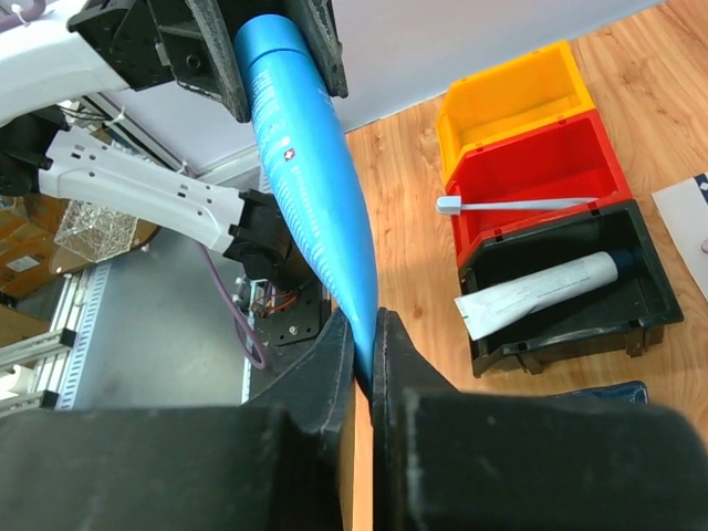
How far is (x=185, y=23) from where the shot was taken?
0.648 feet

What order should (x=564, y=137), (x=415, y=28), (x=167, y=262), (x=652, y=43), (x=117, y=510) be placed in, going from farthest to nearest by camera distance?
(x=167, y=262)
(x=415, y=28)
(x=652, y=43)
(x=564, y=137)
(x=117, y=510)

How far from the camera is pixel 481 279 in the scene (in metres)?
0.499

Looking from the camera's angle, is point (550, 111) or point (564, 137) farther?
point (550, 111)

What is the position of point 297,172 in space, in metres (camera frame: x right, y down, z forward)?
(-0.016, -0.027, 0.139)

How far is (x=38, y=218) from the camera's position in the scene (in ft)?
7.752

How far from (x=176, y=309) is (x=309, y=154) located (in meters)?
0.678

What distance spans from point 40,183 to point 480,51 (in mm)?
608

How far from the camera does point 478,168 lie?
0.539 metres

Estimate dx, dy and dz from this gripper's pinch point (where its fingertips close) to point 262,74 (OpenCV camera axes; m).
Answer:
(-0.028, -0.080, 0.007)

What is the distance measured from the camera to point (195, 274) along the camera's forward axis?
0.774 m

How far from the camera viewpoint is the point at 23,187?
45.9cm

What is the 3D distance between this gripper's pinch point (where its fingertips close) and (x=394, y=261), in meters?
0.461

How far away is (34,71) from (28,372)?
27.41 inches

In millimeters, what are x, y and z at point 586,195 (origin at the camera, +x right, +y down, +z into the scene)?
(260, -78, 520)

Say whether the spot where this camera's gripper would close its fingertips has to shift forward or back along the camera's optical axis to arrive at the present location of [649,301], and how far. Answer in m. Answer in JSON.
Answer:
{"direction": "forward", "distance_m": 0.277}

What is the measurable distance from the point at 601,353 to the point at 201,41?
0.426 m

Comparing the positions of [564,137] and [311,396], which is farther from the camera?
[564,137]

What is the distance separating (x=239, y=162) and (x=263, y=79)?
73.5 centimetres

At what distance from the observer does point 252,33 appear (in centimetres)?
16.5

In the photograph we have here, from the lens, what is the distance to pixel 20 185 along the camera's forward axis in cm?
45.7

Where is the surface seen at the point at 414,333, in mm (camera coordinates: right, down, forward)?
(70, 78, 546)

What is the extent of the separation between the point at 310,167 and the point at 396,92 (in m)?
0.692

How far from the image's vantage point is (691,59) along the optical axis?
1.790ft

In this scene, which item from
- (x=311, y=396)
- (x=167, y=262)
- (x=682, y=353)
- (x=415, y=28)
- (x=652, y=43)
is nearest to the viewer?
(x=311, y=396)

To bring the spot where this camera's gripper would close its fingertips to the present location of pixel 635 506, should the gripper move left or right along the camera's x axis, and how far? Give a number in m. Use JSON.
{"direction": "right", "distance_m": 0.020}

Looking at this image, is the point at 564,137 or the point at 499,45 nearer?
the point at 564,137
